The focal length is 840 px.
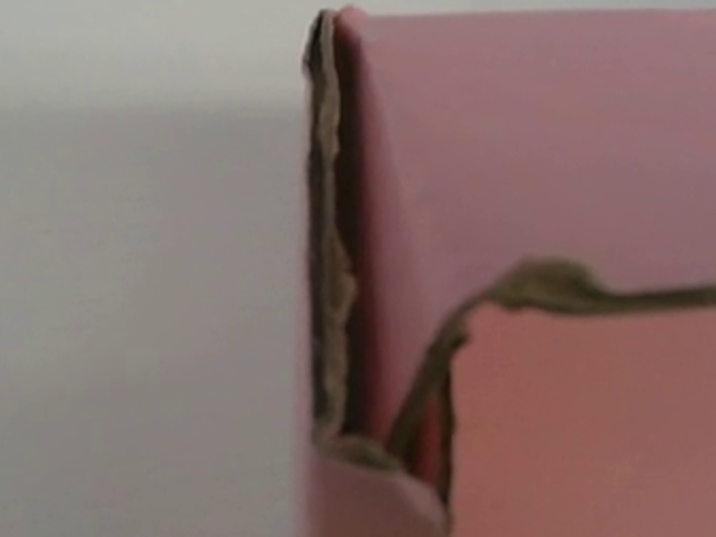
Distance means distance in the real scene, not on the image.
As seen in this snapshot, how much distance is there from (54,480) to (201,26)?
15.1 centimetres

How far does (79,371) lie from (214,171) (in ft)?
0.236

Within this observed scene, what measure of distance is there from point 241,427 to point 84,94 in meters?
0.108

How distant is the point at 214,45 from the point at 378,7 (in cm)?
6.6

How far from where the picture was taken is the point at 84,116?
9.09 inches

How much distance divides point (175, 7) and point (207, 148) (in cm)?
5.7

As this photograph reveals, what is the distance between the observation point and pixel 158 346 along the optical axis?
20.2 cm

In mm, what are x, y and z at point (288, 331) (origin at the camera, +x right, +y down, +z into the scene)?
(-18, 16, 216)

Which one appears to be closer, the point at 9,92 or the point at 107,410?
the point at 107,410

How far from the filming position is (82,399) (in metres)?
0.189

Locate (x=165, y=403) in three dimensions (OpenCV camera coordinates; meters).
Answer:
(-0.046, 0.032, 0.195)

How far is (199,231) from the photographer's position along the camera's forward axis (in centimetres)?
22.3

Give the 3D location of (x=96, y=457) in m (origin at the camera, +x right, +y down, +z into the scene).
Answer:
(-0.059, 0.043, 0.183)

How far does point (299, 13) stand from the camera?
28.0 cm

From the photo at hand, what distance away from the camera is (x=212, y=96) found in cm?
25.0

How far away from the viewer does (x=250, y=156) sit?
0.243 m

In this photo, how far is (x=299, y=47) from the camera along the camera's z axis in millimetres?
272

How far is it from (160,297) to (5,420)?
0.049 meters

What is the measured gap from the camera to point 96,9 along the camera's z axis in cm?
25.3
